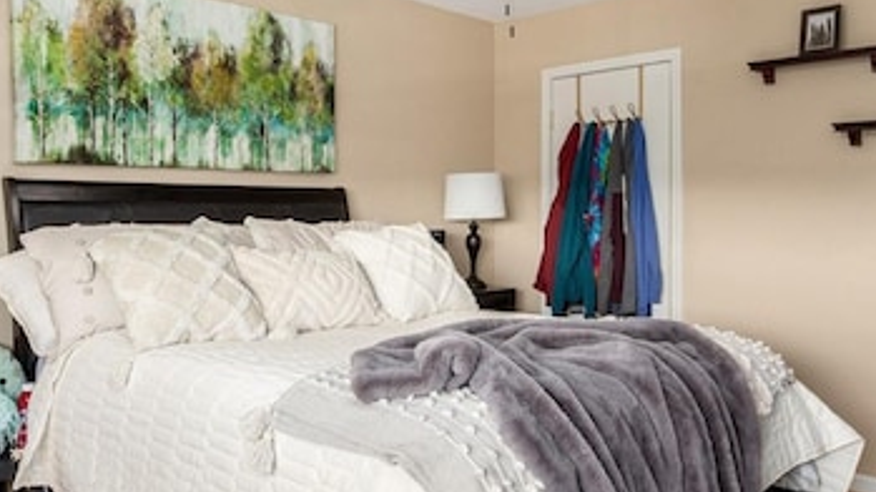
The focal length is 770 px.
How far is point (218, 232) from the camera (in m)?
3.049
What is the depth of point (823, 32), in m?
3.607
